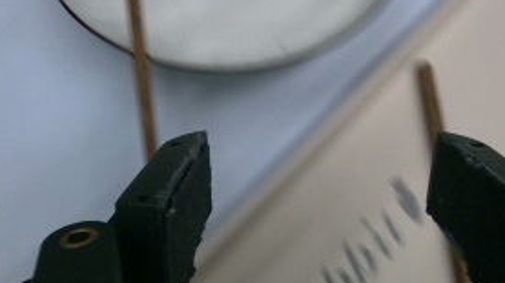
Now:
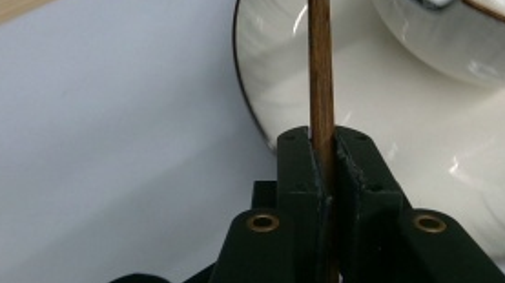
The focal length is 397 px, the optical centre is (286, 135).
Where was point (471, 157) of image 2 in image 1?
[270, 12]
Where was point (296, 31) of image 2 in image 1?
out of view
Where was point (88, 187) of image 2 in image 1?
out of view
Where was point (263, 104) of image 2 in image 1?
out of view
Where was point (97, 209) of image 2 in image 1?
out of view
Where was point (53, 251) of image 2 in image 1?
out of view
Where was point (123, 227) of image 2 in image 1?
out of view
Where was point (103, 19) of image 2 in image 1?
out of view
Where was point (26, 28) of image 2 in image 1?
out of view
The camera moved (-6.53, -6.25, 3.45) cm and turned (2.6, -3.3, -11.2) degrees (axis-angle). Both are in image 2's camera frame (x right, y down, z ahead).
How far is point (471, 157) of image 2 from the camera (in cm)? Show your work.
Match in image 1: (270, 12)
Lens distortion: small
With the camera's turn undone = (270, 12) rotated by (-2.6, 3.3, 11.2) degrees = (315, 33)
Parallax in x = 315 − 471 = -156 px
Pixels from centre = 315 − 286 = 29 px
Depth = (focal length × move right − pixels from centre × move ahead) / parallax = (397 × (-6.53) − 29 × 3.45) / (-156) = (-2592.41 − 100.05) / (-156) = -2692.46 / (-156) = 17.3 cm
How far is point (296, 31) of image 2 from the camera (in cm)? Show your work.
Match in image 1: out of view, so can't triangulate
Depth by eye ≈ 18.7 cm
